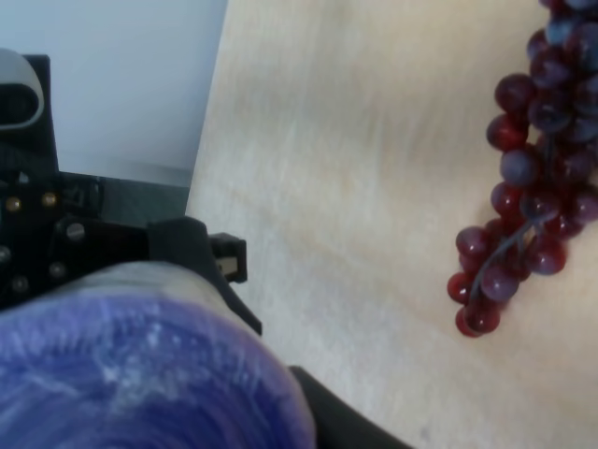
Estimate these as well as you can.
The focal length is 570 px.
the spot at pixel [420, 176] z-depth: 0.43 m.
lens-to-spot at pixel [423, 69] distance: 0.43 m.
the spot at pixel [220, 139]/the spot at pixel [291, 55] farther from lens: The spot at pixel [220, 139].
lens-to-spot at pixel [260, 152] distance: 0.65 m.
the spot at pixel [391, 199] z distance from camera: 0.45 m.
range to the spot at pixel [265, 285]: 0.62 m.
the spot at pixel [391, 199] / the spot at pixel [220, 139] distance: 0.38 m.
